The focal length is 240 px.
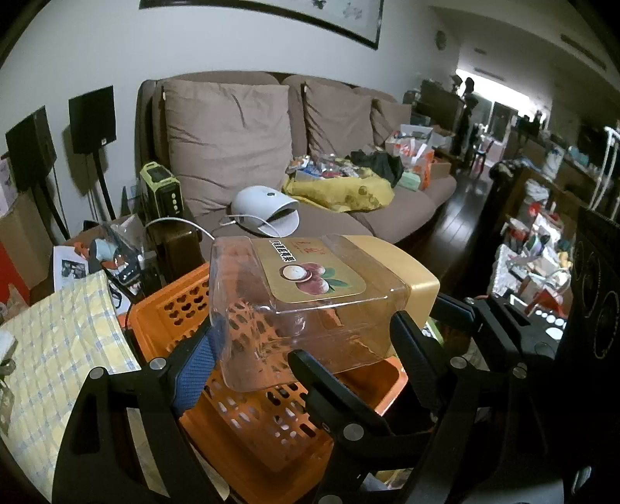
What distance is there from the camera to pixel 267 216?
642 millimetres

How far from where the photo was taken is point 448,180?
1.455m

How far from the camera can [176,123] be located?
2.111 ft

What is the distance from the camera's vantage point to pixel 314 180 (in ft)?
2.888

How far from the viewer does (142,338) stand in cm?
25.2

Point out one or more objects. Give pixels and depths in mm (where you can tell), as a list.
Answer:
- orange perforated basket (263, 418): 262 mm
- brown sofa (240, 132): 795 mm
- yellow bag (341, 189): 854 mm
- clear plastic jar (305, 310)
- yellow checked cloth (49, 349)

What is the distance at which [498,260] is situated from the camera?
2.588 ft

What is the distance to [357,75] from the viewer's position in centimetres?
142.9

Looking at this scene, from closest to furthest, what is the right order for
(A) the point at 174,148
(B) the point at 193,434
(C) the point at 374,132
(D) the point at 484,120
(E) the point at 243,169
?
1. (B) the point at 193,434
2. (A) the point at 174,148
3. (E) the point at 243,169
4. (C) the point at 374,132
5. (D) the point at 484,120

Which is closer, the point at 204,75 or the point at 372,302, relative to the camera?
the point at 372,302

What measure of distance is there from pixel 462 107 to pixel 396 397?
10.885ft

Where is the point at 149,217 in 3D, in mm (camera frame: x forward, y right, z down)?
(462, -367, -73)

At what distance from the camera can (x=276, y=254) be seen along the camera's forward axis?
0.424ft

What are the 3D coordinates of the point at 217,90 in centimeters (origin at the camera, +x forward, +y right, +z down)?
(71.3, -34.3, -59.9)

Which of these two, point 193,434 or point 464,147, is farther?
point 464,147

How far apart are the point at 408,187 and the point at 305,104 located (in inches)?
26.76

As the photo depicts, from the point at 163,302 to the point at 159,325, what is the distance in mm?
44

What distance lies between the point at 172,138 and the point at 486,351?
2.963 feet
